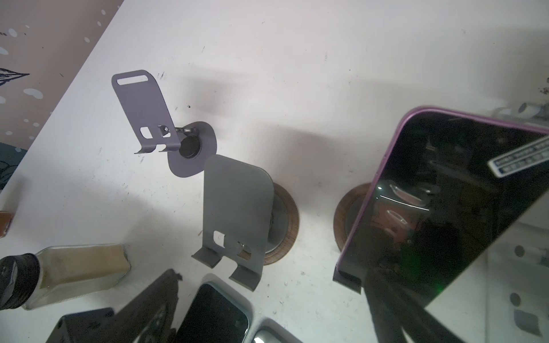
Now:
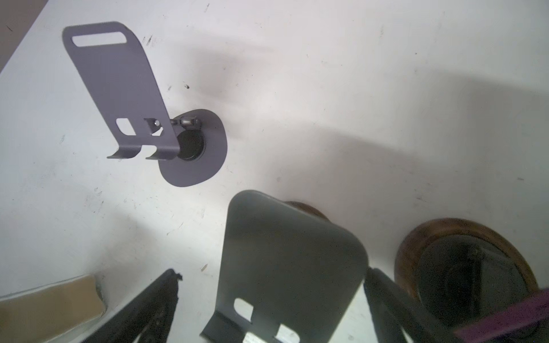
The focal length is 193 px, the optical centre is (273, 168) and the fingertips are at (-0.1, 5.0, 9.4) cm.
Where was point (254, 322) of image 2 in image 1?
[225, 246]
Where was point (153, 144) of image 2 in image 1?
[163, 143]
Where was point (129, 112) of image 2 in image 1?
[148, 122]
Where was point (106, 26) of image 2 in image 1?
[137, 72]
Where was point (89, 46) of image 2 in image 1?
[126, 84]
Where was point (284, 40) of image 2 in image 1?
[258, 68]
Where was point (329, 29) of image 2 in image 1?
[290, 58]
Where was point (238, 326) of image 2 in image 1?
[216, 253]
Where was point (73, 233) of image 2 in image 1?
[107, 216]
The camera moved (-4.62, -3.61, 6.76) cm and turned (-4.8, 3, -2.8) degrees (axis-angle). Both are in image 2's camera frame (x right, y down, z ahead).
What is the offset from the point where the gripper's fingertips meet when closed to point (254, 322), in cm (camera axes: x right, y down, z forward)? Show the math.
Same point in image 1: (225, 246)
Lens distortion: small
Without the rotation = (225, 246) rotated by (4.8, -3, 2.8) degrees = (212, 226)
Shift in y = 226 - 322 = -96 px
Pixels from centre = 226 - 168 = 58 px
Depth = (focal length * move down - pixels from centre * move ahead) / shift = (193 * (-3.61) - 58 * 6.76) / (-96) = (-696.73 - 392.08) / (-96) = -1088.81 / (-96) = 11.3 cm
Right of the camera ~ -1.2 cm
Down from the camera ~ 8.5 cm
From the fingertips = (right, down, depth) - fingertips = (-1.2, 8.5, 11.3) - (-0.1, 5.0, 9.4) = (-1.1, 3.5, 1.9) cm
Between the fingers? no
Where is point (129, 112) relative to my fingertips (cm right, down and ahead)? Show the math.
Same point in image 1: (148, 122)
Lens distortion: small, but non-square pixels can throw off triangulation
Estimated depth ~ 14.4 cm
Right of the camera ~ -10.8 cm
Down from the camera ~ -3.9 cm
From the fingertips = (right, down, depth) - fingertips = (-10.8, -3.9, 14.4) - (-0.1, 5.0, 9.4) = (-10.7, -8.9, 5.0) cm
Between the fingers? no
